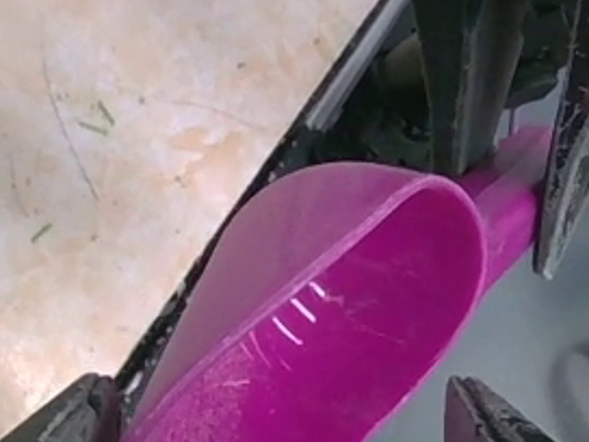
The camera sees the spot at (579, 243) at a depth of 712 mm.
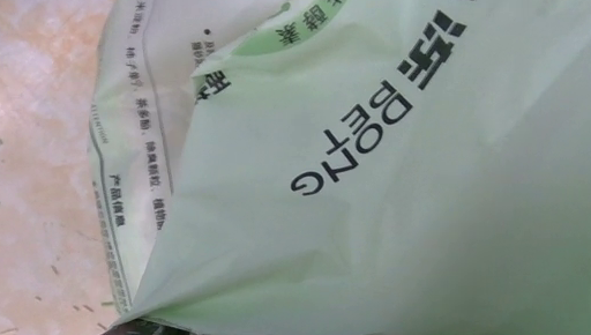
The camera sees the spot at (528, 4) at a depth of 102 mm.
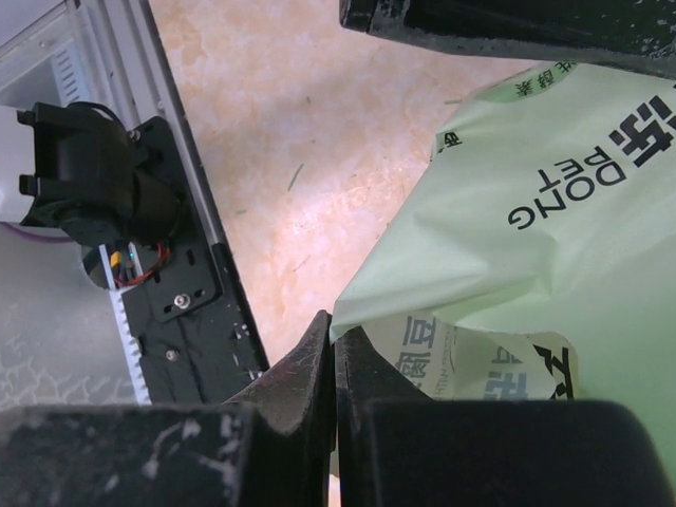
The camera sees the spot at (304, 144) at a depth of 411 mm.
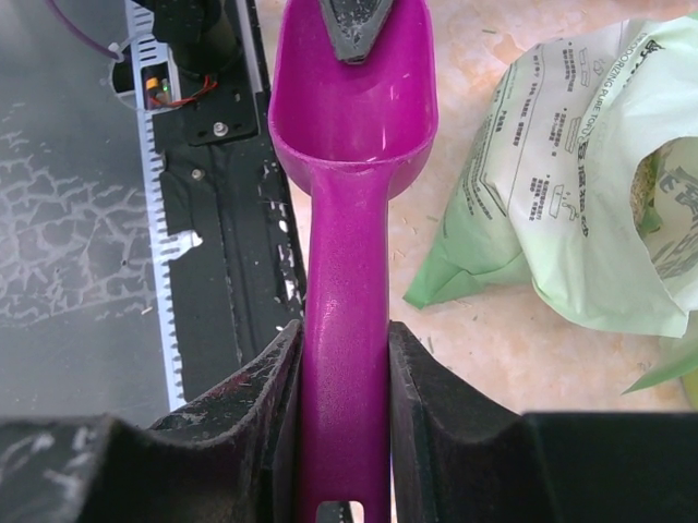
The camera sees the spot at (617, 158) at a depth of 198 mm.
